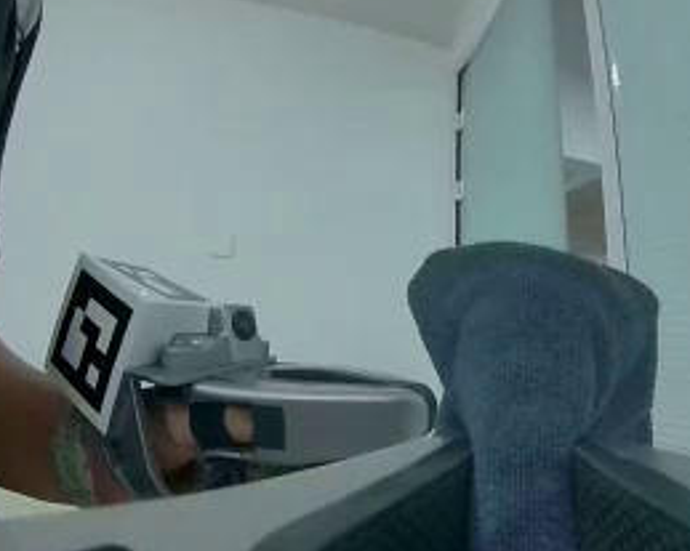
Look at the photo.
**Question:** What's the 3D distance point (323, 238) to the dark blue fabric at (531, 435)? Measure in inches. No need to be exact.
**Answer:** They're about 60 in apart.

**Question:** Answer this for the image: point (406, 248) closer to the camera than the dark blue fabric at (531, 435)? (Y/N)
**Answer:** N

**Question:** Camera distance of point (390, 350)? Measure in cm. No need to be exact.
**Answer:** Roughly 160 cm from the viewpoint.

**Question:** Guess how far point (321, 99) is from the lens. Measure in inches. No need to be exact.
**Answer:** Roughly 64 in.

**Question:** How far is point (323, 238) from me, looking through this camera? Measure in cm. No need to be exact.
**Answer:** Its depth is about 159 cm.

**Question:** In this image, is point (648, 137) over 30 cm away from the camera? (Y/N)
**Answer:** Y

